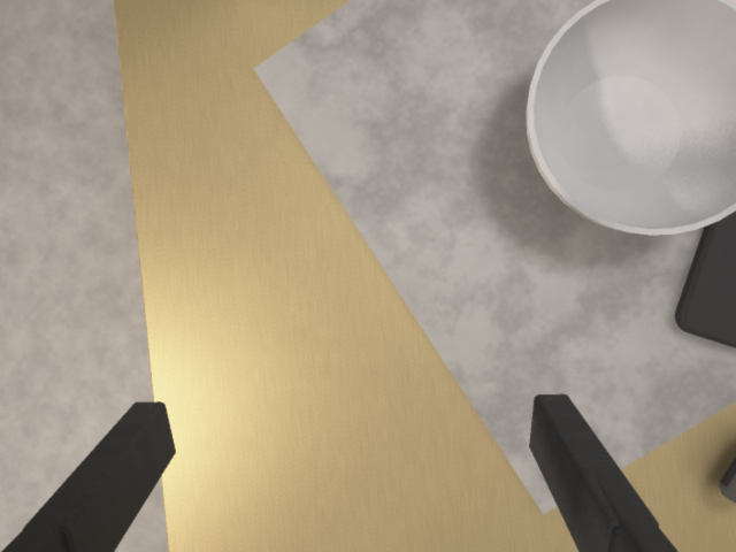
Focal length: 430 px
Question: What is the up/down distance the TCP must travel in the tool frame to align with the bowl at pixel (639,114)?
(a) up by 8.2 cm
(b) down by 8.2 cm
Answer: (a) up by 8.2 cm

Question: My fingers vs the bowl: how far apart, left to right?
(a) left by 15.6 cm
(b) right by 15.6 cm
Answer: (b) right by 15.6 cm

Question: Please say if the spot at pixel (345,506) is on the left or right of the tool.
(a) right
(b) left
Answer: (b) left

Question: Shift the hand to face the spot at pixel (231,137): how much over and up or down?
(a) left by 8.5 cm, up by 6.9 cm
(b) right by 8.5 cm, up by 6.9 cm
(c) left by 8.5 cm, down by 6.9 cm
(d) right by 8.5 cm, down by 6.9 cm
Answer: (a) left by 8.5 cm, up by 6.9 cm

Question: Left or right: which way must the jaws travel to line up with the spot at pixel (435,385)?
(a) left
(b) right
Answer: (b) right

